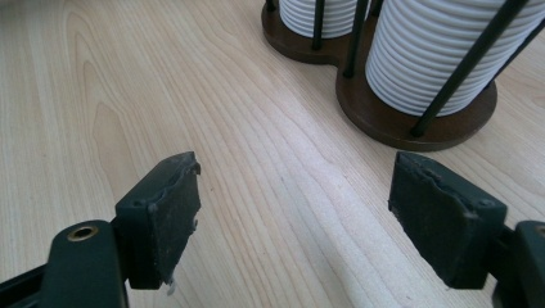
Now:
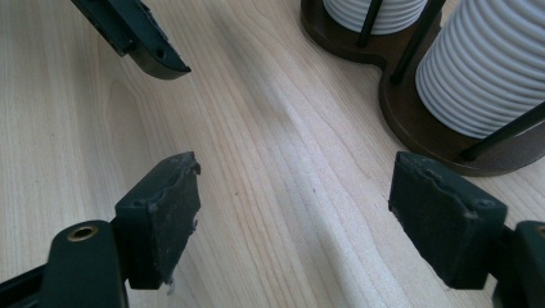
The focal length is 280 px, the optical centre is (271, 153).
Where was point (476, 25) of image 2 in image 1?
[395, 16]
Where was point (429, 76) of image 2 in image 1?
[374, 68]
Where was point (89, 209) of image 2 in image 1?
[79, 217]
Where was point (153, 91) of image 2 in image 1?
[134, 108]
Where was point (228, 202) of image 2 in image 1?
[204, 197]
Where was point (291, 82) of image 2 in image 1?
[257, 88]
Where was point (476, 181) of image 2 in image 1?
[428, 156]
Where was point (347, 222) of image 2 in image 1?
[314, 204]
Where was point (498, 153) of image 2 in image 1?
[443, 127]
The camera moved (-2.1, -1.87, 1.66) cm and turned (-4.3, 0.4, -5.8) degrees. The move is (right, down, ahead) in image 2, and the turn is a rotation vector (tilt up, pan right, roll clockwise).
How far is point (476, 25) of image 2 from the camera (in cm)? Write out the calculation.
Same point in image 1: (395, 16)
Lens distortion: small
Without the rotation = (395, 16) rotated by (4.3, -0.4, 5.8) degrees = (412, 3)
Shift in x = 412 − 476 = -64 px
Pixels from centre = 412 − 271 = 141 px
Depth = (focal length × move right − pixels from centre × move ahead) ÷ shift = (280 × (-2.1) − 141 × 1.66) ÷ (-64) = (-588 − 234.06) ÷ (-64) = -822.06 ÷ (-64) = 12.8 cm
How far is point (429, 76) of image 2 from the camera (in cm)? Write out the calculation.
Same point in image 1: (374, 68)
Lens distortion: small
Without the rotation = (374, 68) rotated by (4.3, -0.4, 5.8) degrees = (384, 56)
Shift in x = 384 − 429 = -45 px
Pixels from centre = 384 − 271 = 113 px
Depth = (focal length × move right − pixels from centre × move ahead) ÷ shift = (280 × (-2.1) − 113 × 1.66) ÷ (-45) = (-588 − 187.58) ÷ (-45) = -775.58 ÷ (-45) = 17.2 cm
